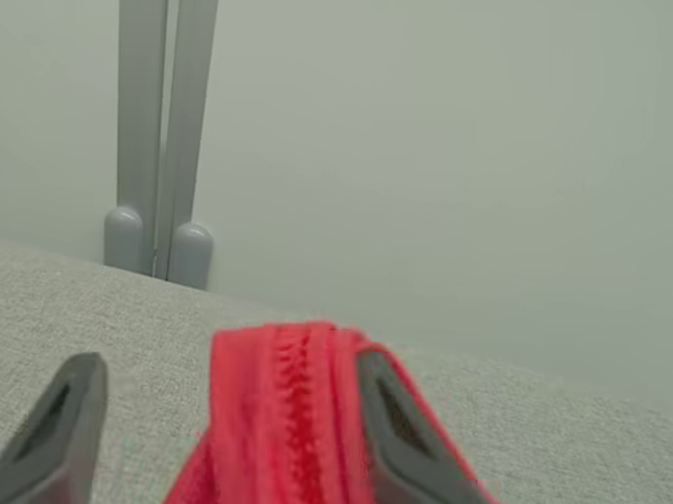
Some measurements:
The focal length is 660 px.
Next, the distance between the spot at pixel (11,368) and the spot at pixel (533,500).
(a) 0.65 meters (b) 0.21 meters (c) 0.37 meters (d) 1.14 meters
Answer:
b
Next, the distance between the spot at pixel (7,253) and the spot at pixel (365,60).
(a) 0.60 meters (b) 0.31 meters
Answer:
b
Next, the distance between the spot at pixel (471,178) and the spot at pixel (666,365).
(a) 1.89 meters (b) 0.49 meters (c) 0.96 meters (d) 0.25 meters
Answer:
d
